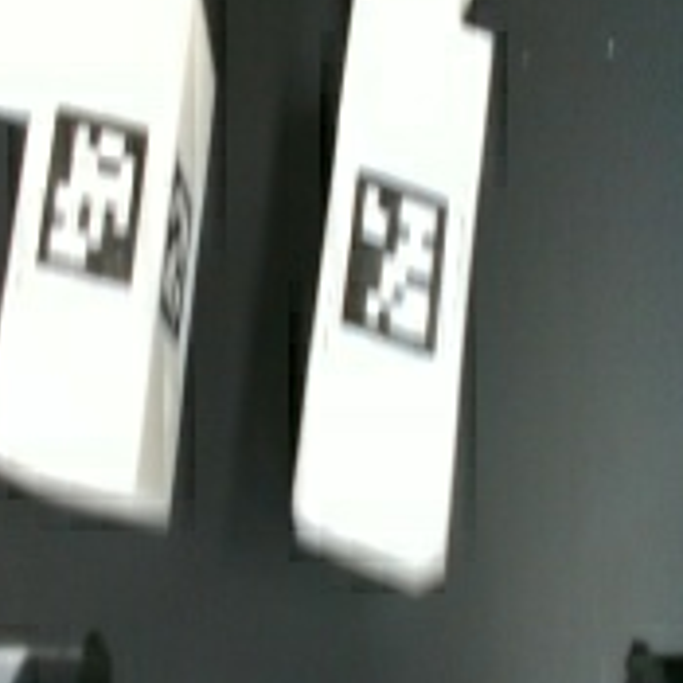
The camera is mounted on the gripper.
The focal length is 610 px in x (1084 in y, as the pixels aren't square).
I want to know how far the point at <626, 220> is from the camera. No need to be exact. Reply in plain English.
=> In this image, the depth of the point at <626, 220> is roughly 18 centimeters.
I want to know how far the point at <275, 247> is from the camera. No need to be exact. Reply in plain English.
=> In this image, the depth of the point at <275, 247> is roughly 17 centimeters.
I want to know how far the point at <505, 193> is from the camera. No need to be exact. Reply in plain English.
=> In this image, the depth of the point at <505, 193> is roughly 18 centimeters.
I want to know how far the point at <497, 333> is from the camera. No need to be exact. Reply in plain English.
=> In this image, the depth of the point at <497, 333> is roughly 17 centimeters.
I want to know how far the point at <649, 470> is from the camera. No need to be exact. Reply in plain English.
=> In this image, the depth of the point at <649, 470> is roughly 17 centimeters.
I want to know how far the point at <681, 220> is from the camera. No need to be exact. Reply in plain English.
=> In this image, the depth of the point at <681, 220> is roughly 18 centimeters.
